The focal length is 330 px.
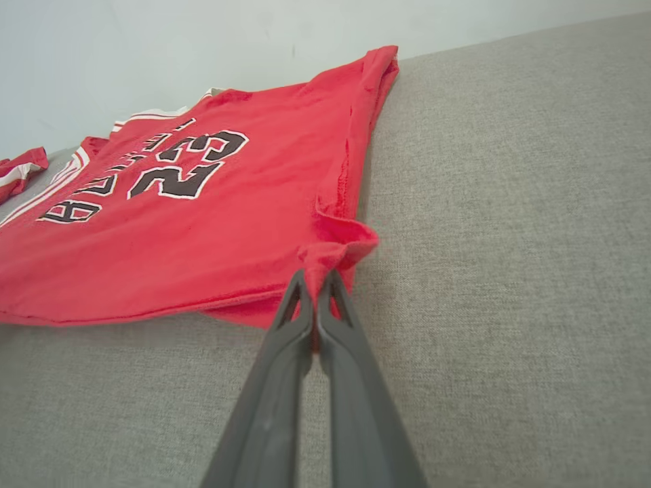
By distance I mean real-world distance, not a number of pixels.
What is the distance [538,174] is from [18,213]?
19.20 inches

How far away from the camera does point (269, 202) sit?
209 mm

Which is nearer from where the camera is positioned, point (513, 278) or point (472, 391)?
point (472, 391)

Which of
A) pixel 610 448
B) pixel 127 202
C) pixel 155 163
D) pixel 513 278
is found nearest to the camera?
pixel 610 448

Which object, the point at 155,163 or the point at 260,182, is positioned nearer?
the point at 260,182

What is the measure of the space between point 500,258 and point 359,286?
6.9 centimetres

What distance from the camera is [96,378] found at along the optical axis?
189mm

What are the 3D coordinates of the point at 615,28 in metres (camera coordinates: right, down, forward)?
(0.267, -0.199, 0.289)

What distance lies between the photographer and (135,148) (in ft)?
1.09

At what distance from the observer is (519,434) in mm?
118

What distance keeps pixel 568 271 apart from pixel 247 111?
28.2 cm

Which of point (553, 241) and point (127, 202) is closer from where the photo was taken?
point (553, 241)

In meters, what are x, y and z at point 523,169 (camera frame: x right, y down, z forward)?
(0.115, -0.044, 0.191)

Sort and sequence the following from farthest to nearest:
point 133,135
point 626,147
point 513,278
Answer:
point 133,135, point 626,147, point 513,278

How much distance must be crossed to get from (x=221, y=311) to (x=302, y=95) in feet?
0.71

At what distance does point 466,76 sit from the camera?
285 mm

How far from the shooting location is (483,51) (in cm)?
32.0

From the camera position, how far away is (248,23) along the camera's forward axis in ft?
1.64

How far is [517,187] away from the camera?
184 millimetres

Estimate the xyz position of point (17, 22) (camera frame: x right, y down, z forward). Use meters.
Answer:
(-0.534, -0.385, 0.540)

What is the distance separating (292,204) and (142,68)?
1.827 ft

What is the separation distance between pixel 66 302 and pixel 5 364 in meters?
0.08

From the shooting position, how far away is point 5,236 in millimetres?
260
